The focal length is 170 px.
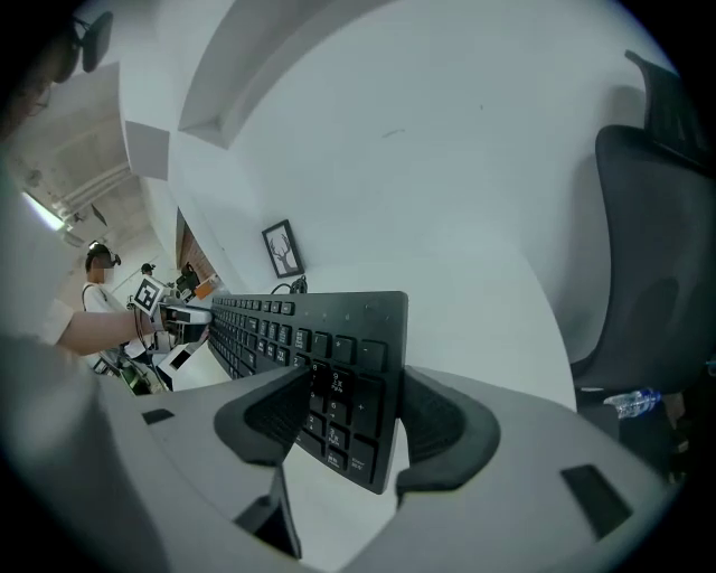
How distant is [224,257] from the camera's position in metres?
0.537

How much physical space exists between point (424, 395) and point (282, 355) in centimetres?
10.7

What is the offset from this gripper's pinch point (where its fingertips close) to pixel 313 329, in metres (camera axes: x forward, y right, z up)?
(0.007, -0.023, 0.021)

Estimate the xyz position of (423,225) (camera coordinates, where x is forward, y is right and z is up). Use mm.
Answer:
(357, 149, 131)

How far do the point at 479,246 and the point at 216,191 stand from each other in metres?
0.826

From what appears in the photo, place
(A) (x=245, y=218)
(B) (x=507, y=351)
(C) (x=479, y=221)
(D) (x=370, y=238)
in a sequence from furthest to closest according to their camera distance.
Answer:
(A) (x=245, y=218)
(D) (x=370, y=238)
(C) (x=479, y=221)
(B) (x=507, y=351)

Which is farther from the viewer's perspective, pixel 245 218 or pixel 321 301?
pixel 245 218

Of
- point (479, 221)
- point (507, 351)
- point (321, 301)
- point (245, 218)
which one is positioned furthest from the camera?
point (245, 218)

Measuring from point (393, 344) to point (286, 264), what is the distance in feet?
1.989

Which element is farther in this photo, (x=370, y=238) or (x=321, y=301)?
(x=370, y=238)

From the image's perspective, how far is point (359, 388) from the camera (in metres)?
0.096

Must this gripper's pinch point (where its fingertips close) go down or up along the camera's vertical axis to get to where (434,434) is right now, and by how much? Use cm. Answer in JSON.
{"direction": "down", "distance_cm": 2.2}

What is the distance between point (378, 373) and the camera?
0.307 ft

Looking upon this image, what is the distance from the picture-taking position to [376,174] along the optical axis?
1.100ft

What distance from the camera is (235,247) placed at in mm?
538

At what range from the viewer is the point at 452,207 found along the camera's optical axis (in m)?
0.305

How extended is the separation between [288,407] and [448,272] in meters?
0.340

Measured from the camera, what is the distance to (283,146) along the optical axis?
14.85 inches

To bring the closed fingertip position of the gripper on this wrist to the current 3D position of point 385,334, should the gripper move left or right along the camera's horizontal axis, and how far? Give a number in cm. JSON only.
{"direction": "right", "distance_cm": 2.3}

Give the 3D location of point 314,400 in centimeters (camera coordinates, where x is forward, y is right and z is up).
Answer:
(10.6, -3.1, -8.4)

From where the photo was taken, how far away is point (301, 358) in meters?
0.114

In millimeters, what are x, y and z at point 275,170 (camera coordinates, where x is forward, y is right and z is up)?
(439, -254, 351)

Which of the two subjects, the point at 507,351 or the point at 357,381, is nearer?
the point at 357,381

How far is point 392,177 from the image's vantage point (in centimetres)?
32.6

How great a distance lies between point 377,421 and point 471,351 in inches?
6.11

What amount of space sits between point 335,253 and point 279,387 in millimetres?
478

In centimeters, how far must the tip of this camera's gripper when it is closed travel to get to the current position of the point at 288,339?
5.1
